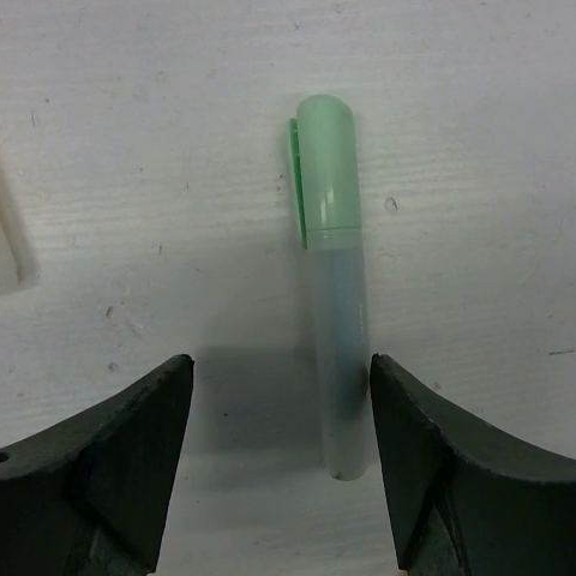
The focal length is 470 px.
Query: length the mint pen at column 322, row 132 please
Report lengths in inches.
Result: ~5 inches
